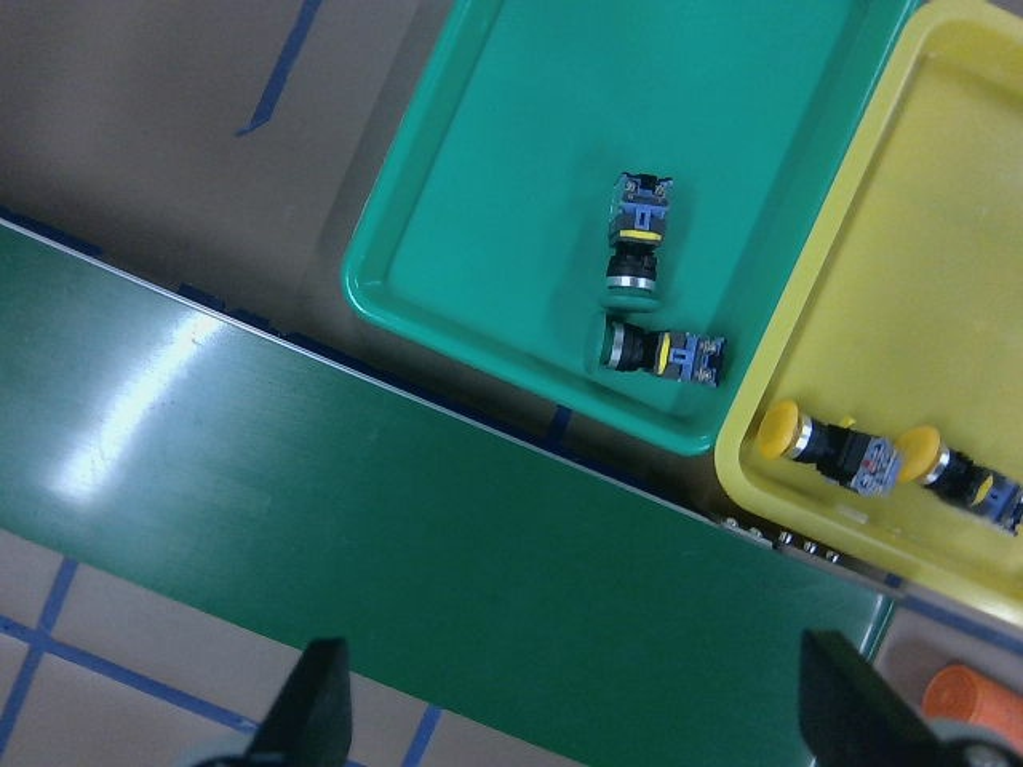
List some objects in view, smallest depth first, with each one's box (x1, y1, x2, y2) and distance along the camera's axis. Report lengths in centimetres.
1. green conveyor belt: [0, 227, 887, 767]; 39.5 cm
2. green plastic tray: [344, 0, 918, 454]; 46.1 cm
3. orange plastic cylinder: [922, 665, 1023, 753]; 46.6 cm
4. yellow plastic tray: [716, 0, 1023, 625]; 46.9 cm

